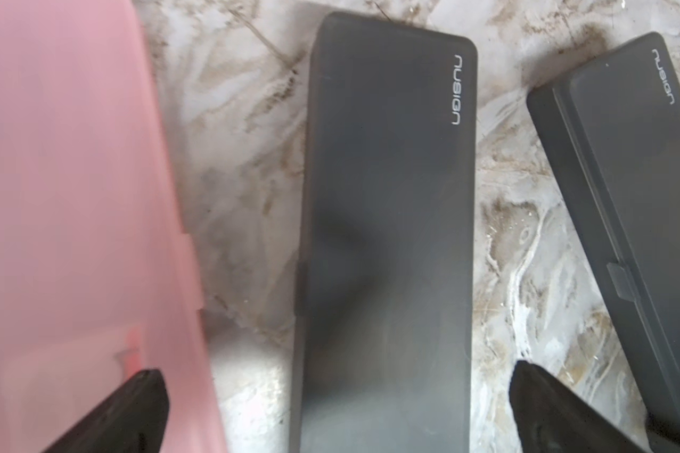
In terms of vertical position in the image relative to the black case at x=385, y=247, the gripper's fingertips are further down.
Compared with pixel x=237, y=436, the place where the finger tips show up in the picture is higher.
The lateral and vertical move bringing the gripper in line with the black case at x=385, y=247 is 1.7 cm right and 0.7 cm up.
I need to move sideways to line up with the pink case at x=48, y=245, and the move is 9.0 cm left.
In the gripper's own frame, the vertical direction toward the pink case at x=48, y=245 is up.
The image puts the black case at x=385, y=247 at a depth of 13.4 cm.
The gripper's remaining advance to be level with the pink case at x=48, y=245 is 2.9 cm.
